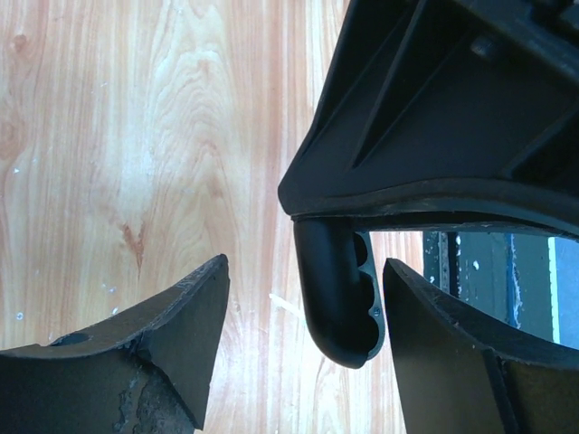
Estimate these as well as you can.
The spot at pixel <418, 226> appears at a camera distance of 11 cm.
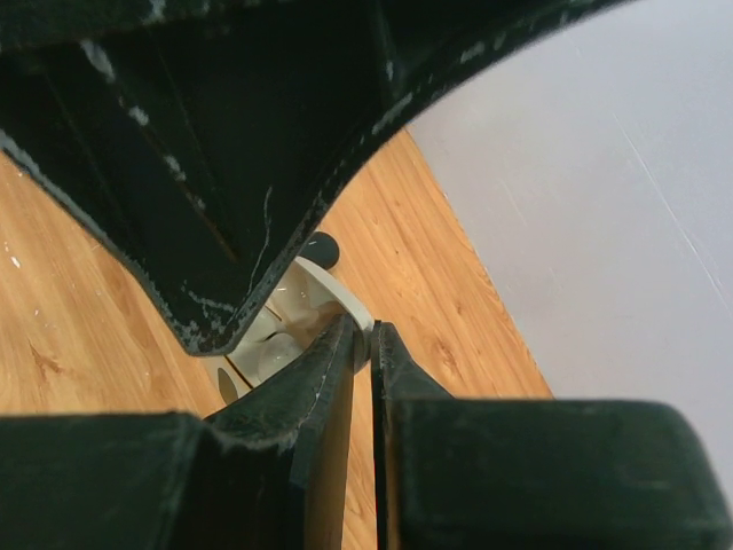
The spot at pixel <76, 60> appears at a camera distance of 8 cm.
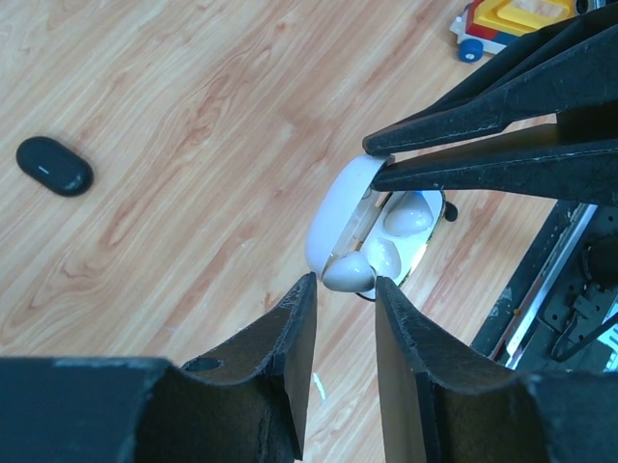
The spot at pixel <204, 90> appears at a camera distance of 44 cm.
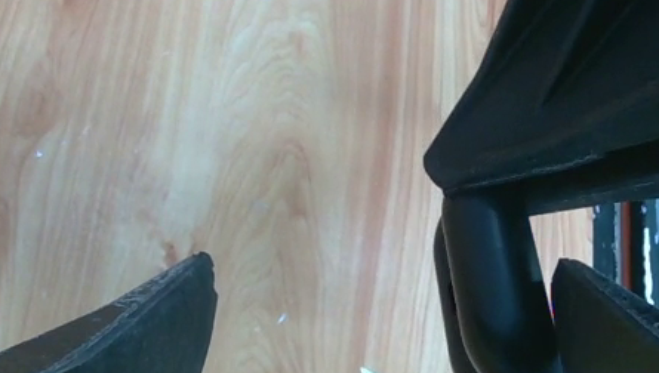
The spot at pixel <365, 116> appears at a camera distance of 29 cm.
